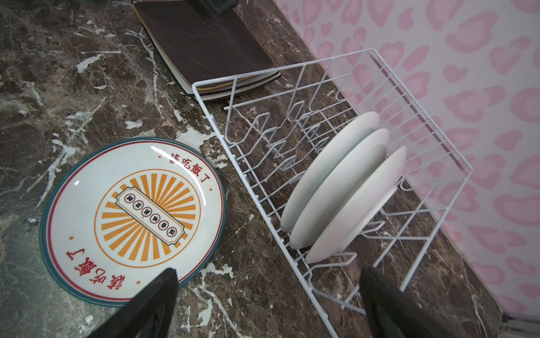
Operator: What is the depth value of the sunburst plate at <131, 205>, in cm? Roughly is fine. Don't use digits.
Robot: Twenty-five centimetres.
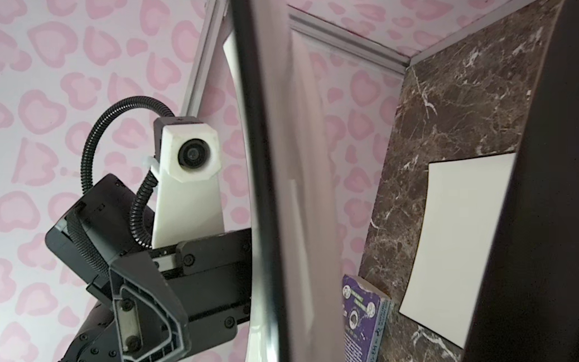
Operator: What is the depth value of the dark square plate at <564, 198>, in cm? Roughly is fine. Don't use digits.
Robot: Thirteen centimetres.
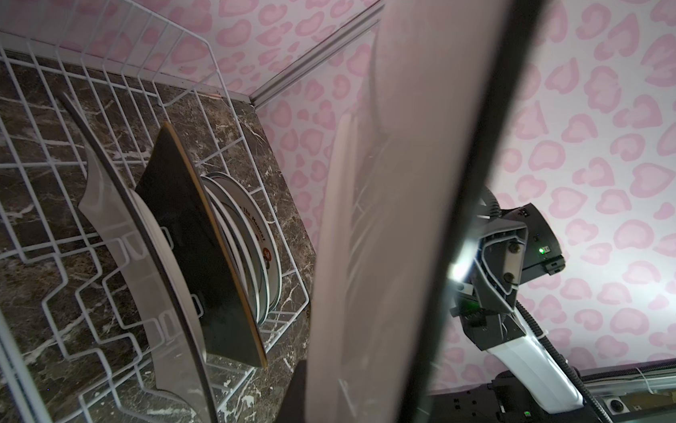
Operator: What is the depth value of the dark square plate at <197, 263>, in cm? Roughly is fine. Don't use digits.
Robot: Twenty-four centimetres.
